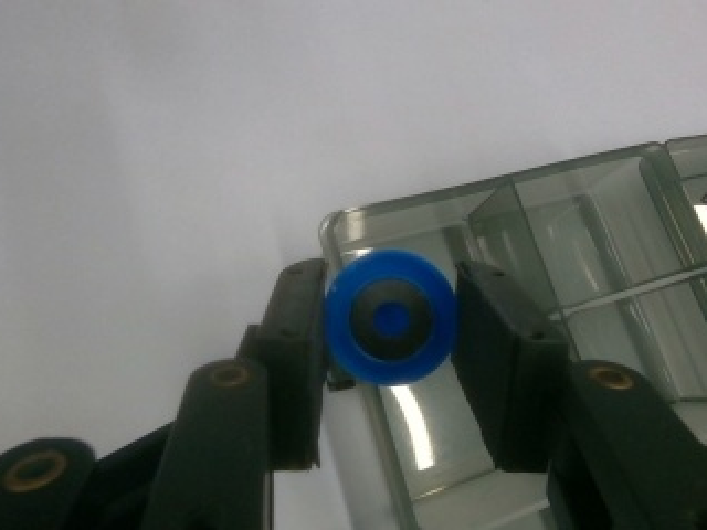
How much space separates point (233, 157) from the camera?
7.51 inches

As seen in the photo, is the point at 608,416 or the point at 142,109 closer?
the point at 608,416

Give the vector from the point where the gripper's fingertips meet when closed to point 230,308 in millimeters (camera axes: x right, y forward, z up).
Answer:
(-52, 63, -9)

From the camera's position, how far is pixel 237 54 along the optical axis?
0.203 metres

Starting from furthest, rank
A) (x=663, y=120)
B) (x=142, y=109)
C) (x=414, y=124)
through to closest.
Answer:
(x=663, y=120), (x=414, y=124), (x=142, y=109)

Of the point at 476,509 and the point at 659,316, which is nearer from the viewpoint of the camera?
the point at 476,509

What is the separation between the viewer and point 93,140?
0.183 meters

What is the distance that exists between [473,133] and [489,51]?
0.046m

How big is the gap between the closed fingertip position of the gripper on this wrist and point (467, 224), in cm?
9.5

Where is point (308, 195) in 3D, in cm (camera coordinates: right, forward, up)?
(-1.8, 19.2, 2.8)

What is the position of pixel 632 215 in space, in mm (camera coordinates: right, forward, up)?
(121, 208, 22)

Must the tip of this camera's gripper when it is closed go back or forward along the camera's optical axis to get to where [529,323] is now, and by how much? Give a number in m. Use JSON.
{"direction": "back", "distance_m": 0.041}

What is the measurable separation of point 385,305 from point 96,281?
5.07 inches

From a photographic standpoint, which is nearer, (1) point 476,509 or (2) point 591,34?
(1) point 476,509

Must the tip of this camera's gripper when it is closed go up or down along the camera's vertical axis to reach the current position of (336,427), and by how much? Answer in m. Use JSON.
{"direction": "down", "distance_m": 0.051}

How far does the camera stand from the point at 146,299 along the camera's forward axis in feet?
0.561

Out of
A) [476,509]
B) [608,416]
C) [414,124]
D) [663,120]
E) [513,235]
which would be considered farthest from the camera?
[663,120]

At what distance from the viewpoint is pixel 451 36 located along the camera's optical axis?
226 mm

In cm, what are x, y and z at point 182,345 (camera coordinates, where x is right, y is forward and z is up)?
(-6.1, 16.9, -2.9)

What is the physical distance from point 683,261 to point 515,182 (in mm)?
71

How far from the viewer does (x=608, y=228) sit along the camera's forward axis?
8.29 inches

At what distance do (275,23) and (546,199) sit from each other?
0.141 meters

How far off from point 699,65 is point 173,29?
259 mm

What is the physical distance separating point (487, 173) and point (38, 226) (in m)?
0.178

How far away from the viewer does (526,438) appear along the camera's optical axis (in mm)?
73

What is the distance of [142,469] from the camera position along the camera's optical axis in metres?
0.063

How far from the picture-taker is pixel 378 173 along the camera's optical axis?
0.657 ft
